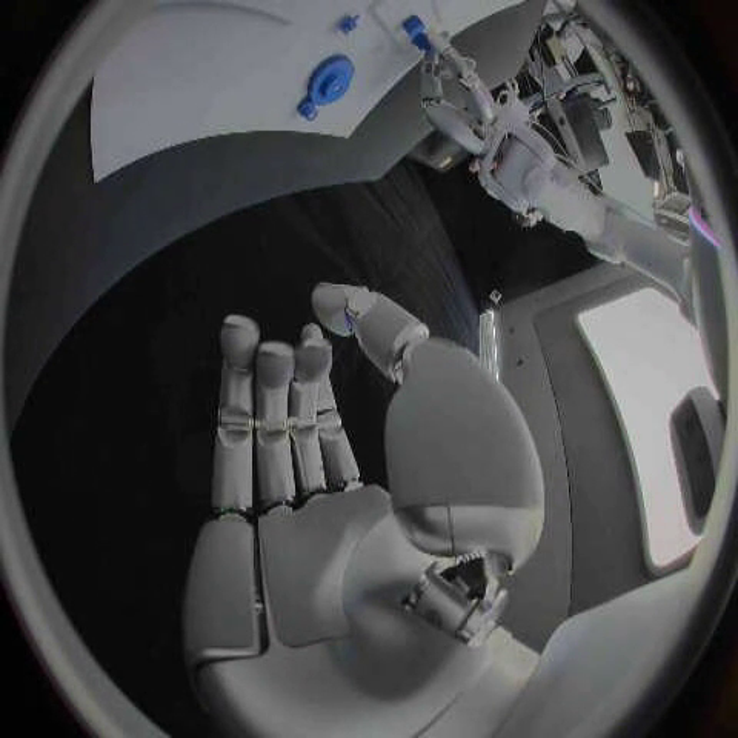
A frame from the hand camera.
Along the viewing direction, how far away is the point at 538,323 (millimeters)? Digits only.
2265
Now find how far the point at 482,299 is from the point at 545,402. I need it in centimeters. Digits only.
178.0
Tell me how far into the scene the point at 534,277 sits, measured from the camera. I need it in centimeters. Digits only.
249.4
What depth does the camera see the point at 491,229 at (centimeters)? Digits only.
239.2
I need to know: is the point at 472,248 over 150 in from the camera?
No
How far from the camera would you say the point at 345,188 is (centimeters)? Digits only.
101.0
